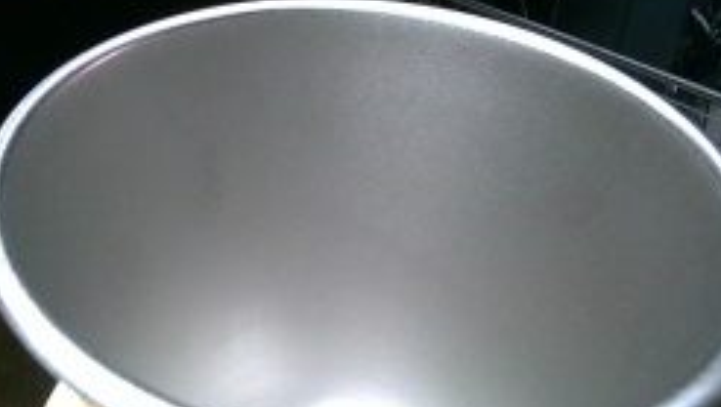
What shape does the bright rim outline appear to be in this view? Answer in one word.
Oval
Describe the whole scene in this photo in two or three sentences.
A smooth grey surface with a bright, pale rim fills most of the view, with a glare of light near the bottom. The background behind it is very dark, with some thin rail-like lines at the upper right.
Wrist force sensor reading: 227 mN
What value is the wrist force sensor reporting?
The wrist force sensor is reporting 227 mN.
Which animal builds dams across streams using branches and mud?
The beaver
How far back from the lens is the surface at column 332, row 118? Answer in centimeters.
Around 13.4 cm.
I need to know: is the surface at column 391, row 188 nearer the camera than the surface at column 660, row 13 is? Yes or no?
Yes.
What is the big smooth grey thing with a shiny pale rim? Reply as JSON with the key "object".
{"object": "a round, rimmed item, possibly a bowl or pan"}
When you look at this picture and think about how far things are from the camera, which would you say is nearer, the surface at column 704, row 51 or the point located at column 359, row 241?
The point located at column 359, row 241.
